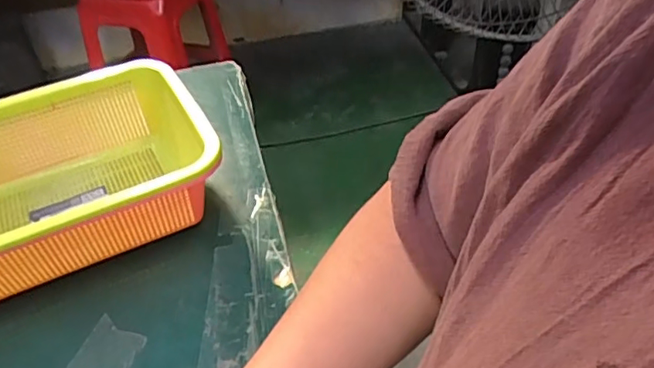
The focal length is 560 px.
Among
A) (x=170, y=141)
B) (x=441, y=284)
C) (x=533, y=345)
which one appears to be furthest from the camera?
(x=170, y=141)

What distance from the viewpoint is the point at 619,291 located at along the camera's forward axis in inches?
6.91

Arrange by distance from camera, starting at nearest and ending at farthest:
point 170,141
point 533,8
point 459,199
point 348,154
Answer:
point 459,199, point 170,141, point 533,8, point 348,154

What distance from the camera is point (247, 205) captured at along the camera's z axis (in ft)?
1.614

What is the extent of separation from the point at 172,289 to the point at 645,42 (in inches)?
13.51

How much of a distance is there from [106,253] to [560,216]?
34.9cm

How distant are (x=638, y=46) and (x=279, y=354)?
224 mm

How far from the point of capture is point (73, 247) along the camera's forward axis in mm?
421

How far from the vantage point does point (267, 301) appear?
40.7 cm

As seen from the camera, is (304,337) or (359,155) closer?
(304,337)

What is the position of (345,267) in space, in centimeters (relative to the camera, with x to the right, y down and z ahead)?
(1.1, 5.2, 34.5)

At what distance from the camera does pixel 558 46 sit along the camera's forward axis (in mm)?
232

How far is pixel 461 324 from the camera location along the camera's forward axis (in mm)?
230

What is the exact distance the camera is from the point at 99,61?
169.1cm

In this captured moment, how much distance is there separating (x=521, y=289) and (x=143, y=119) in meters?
0.428

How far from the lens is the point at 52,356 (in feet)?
1.243

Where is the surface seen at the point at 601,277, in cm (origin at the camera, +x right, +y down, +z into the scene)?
(8.6, 3.0, 18.1)

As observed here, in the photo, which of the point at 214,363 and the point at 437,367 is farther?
the point at 214,363

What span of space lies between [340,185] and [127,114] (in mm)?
1027

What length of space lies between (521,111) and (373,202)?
0.145 meters

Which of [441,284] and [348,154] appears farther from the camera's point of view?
[348,154]

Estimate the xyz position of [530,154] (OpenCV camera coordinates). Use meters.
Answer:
(0.076, -0.011, 0.217)

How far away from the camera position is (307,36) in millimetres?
2218
